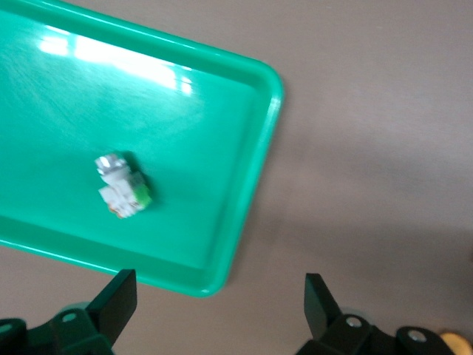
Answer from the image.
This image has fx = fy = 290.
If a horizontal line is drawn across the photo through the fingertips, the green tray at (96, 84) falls above it.
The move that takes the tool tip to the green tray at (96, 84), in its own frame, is 13.2 centimeters left, 14.7 centimeters up and 13.2 centimeters forward.
